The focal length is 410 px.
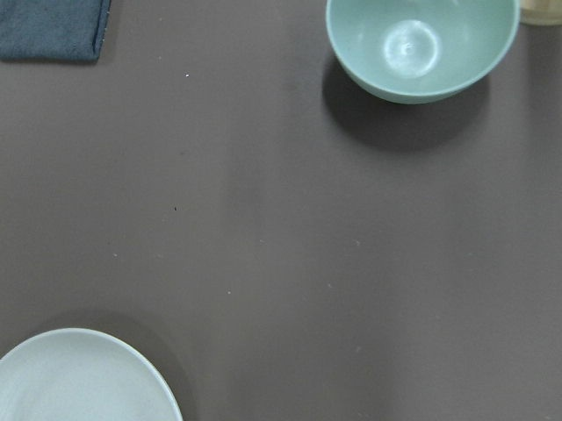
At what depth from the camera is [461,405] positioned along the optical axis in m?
0.296

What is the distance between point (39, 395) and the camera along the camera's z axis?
34.2cm

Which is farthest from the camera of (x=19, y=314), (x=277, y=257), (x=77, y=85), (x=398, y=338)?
(x=77, y=85)

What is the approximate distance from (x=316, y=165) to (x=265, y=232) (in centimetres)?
7.1

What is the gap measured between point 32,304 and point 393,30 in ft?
1.313

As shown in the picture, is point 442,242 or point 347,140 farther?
point 347,140

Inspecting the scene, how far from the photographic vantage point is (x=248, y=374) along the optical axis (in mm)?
325

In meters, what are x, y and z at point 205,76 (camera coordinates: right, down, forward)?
(-0.070, -0.121, 0.372)

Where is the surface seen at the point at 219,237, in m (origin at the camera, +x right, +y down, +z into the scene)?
(-0.054, 0.024, 0.347)

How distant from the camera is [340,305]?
1.054 feet

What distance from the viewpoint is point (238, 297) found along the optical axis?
336 mm

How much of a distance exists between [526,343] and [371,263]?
0.404 ft

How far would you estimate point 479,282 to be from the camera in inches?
12.08

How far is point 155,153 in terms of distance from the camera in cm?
36.8

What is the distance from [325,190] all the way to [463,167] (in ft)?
0.361

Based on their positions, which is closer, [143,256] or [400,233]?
[400,233]

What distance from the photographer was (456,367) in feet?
0.986

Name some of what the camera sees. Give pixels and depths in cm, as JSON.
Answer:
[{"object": "plate", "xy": [79, 382], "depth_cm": 34.1}]
